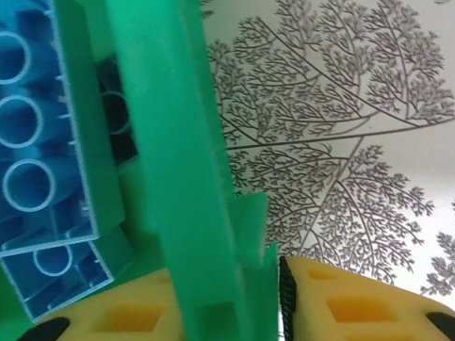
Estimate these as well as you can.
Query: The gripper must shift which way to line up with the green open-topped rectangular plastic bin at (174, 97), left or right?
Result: left
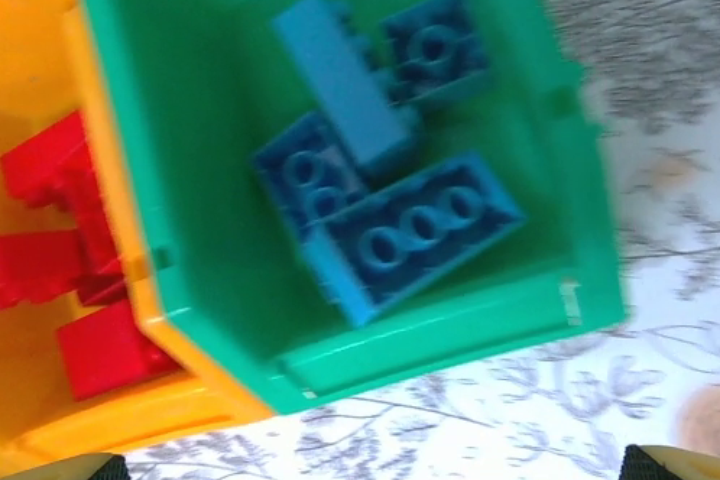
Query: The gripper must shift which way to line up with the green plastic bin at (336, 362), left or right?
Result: left
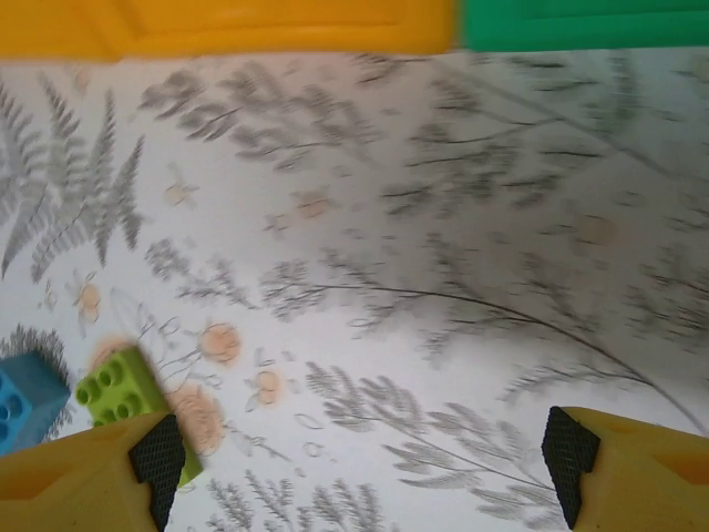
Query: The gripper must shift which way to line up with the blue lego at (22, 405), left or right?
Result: left
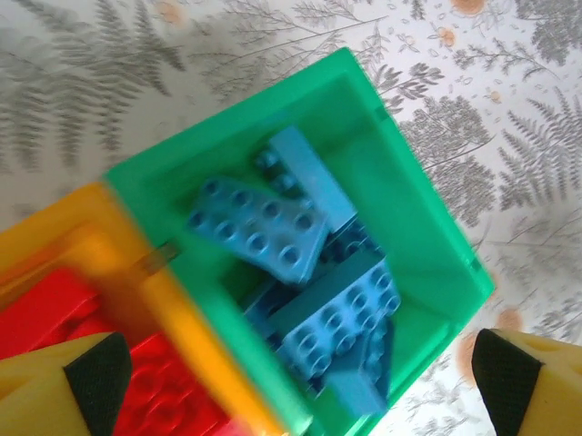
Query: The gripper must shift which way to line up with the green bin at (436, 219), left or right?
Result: right
